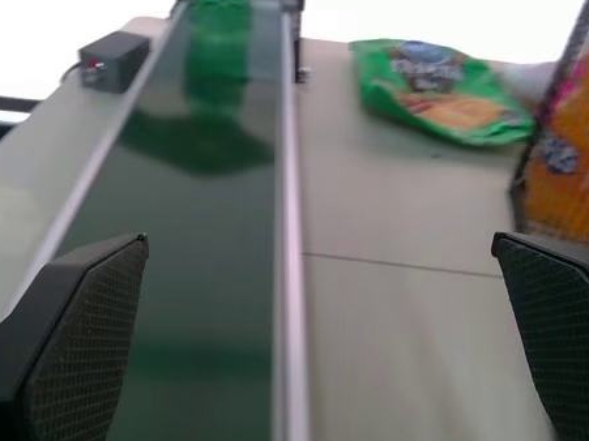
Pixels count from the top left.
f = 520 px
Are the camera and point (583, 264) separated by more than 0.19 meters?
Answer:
No.
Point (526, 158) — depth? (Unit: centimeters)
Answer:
Looks like 36 centimeters.
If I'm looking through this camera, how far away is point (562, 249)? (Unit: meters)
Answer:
Roughly 0.09 meters.
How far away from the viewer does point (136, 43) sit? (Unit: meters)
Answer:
About 0.47 meters from the camera.
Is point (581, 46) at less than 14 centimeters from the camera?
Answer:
No.
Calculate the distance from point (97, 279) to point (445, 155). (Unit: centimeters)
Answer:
Best guess: 38 centimeters.
